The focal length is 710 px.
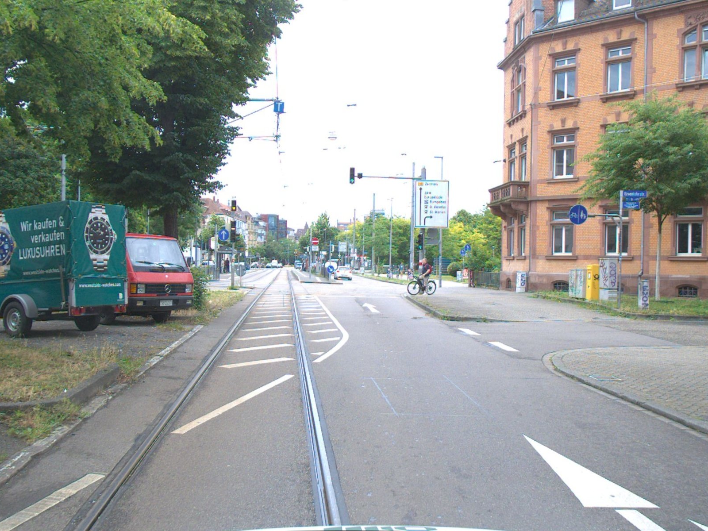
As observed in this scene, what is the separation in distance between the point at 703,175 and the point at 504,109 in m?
19.9

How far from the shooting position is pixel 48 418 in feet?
20.7

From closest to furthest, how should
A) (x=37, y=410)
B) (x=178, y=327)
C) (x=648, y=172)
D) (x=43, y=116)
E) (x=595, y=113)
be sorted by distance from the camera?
(x=37, y=410), (x=43, y=116), (x=178, y=327), (x=648, y=172), (x=595, y=113)

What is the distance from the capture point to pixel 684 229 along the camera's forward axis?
113ft

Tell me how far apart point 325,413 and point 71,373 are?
3252mm

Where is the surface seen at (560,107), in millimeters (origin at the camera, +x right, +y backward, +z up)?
(10402, -36121, 7588)

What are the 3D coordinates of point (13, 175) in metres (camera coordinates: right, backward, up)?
(-25.08, -52.26, 6.29)

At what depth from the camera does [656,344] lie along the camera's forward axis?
15.3 m

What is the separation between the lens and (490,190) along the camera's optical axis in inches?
1631

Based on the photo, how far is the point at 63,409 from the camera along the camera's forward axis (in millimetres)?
6544

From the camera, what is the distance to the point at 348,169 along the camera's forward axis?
37.5 m

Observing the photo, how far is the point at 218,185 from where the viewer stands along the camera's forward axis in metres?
18.1

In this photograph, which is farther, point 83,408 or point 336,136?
point 336,136

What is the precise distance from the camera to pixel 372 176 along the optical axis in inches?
1492

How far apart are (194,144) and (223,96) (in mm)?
1373

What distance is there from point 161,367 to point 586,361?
6778mm

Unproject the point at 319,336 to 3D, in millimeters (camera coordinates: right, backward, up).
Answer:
(-719, -14761, -1412)

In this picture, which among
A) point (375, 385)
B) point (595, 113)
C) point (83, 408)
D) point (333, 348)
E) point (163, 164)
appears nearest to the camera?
point (83, 408)

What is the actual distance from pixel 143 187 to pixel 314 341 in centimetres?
689

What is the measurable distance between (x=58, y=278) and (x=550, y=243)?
28381 mm

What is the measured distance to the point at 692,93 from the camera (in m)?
32.1

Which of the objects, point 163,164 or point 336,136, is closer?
point 163,164

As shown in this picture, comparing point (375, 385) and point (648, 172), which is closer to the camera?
point (375, 385)
